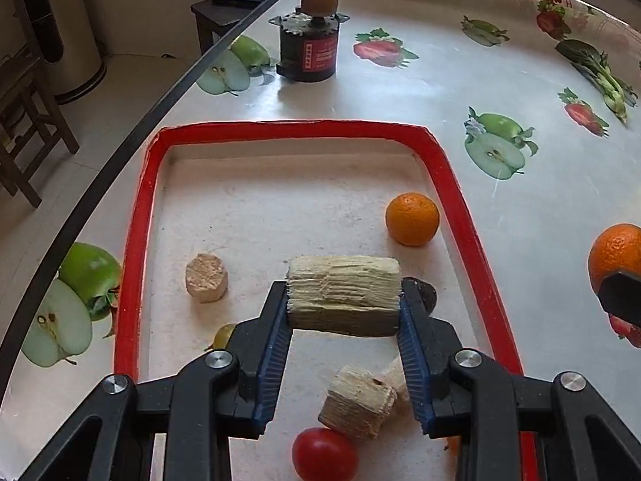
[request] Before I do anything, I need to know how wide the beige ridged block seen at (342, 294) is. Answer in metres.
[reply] Best guess: 0.036 metres.
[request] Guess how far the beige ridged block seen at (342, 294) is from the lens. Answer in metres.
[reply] I'd say 0.109 metres.
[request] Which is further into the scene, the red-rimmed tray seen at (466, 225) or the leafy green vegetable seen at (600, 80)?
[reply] The leafy green vegetable sits farther back.
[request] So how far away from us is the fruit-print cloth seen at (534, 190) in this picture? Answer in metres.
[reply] Maybe 0.279 metres.
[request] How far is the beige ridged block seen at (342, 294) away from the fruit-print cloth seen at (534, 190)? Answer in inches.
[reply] Best guess: 9.5 inches.
